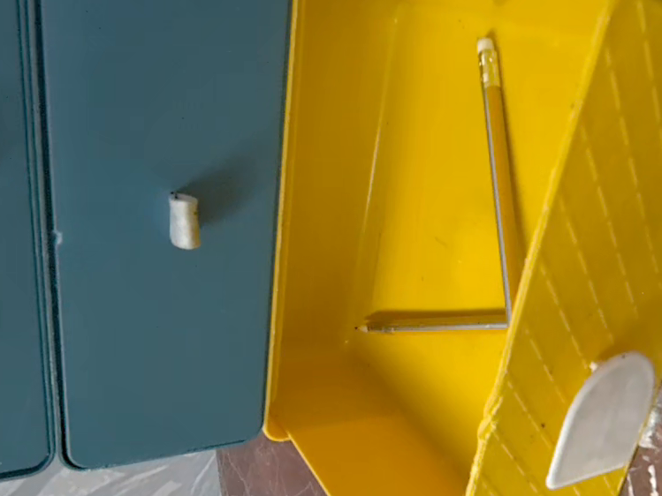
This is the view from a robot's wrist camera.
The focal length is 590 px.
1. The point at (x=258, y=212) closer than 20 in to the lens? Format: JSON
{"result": true}
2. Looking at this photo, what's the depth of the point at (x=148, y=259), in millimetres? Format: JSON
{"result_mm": 244}
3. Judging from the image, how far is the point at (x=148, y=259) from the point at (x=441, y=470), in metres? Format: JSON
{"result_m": 0.143}
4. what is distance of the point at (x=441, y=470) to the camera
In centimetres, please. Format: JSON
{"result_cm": 26.0}
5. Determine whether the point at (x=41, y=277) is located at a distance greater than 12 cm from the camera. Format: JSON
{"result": true}
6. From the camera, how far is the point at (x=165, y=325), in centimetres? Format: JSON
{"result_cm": 25.0}
